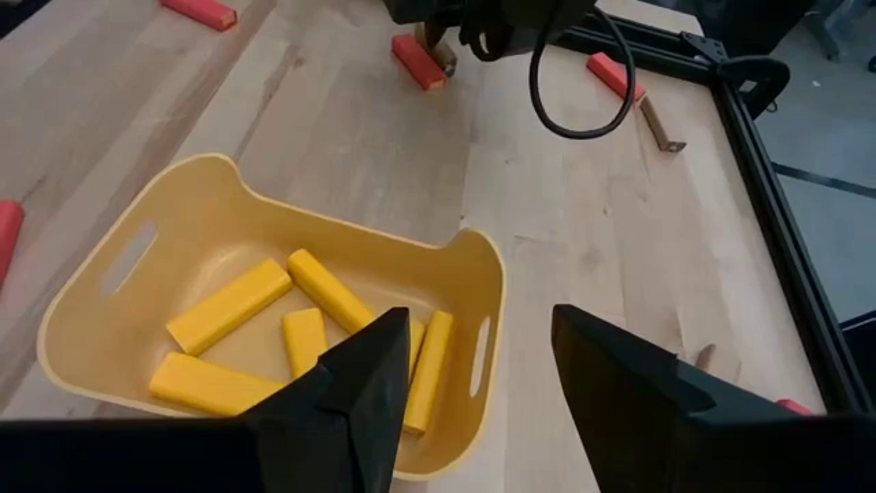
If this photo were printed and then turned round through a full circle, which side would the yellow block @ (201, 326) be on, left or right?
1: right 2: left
2
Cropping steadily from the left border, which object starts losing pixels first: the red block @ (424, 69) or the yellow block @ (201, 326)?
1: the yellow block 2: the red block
1
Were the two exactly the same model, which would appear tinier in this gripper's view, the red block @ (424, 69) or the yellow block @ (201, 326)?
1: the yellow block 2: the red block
2
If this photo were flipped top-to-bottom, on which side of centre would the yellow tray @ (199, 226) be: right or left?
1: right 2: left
2
